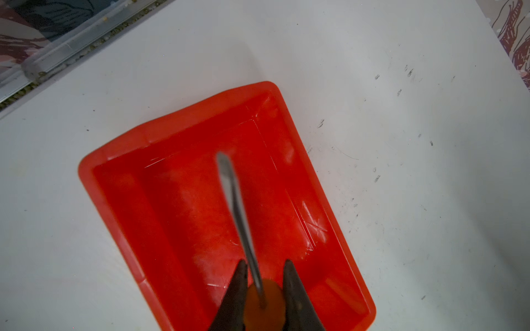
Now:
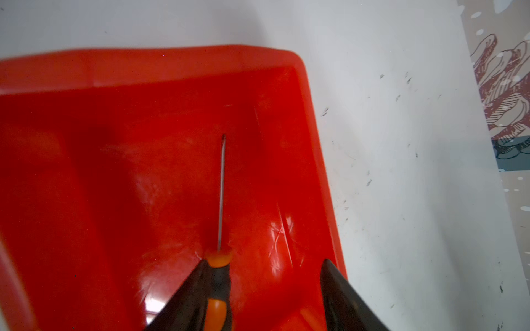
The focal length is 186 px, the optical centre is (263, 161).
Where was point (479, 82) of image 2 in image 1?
[510, 48]
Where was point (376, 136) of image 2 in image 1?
[379, 134]
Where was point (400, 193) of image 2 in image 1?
[416, 184]
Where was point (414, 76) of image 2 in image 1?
[416, 67]
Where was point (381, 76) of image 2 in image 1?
[376, 77]
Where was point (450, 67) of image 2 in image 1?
[463, 45]
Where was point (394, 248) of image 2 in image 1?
[417, 239]
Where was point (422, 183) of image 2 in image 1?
[443, 170]
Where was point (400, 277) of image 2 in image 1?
[430, 268]
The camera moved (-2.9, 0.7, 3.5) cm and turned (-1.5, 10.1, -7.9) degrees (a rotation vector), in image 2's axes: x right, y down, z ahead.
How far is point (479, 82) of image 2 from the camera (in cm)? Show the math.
Same point in image 1: (510, 48)
Lens distortion: small, but non-square pixels can throw off triangulation
Depth ≈ 39.2 cm
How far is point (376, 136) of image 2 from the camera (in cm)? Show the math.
Same point in image 1: (379, 134)
Lens distortion: small
With the camera's turn undone = (379, 134) rotated by (1.5, -10.1, 7.9) degrees = (341, 144)
Shift in x = 341 - 376 = -35 px
Pixels from centre = 341 - 263 = 78 px
Depth = (focal length · move right - pixels from centre · move ahead) / shift = (186 · (-2.9) - 78 · 3.5) / (-35) = (-539.4 - 273) / (-35) = -812.4 / (-35) = 23.2 cm
